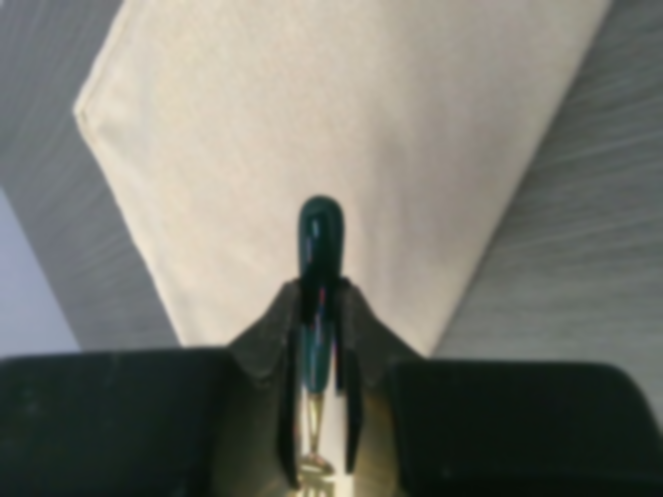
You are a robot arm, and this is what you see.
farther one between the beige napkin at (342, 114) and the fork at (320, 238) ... The beige napkin.
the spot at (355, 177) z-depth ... 18 centimetres.
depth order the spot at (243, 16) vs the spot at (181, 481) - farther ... The spot at (243, 16).
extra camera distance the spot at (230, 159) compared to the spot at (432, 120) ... 8 centimetres.
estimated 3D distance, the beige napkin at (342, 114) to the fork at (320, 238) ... 7 centimetres.
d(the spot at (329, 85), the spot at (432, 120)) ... 5 centimetres.
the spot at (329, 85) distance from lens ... 18 centimetres.
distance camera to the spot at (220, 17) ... 20 centimetres.
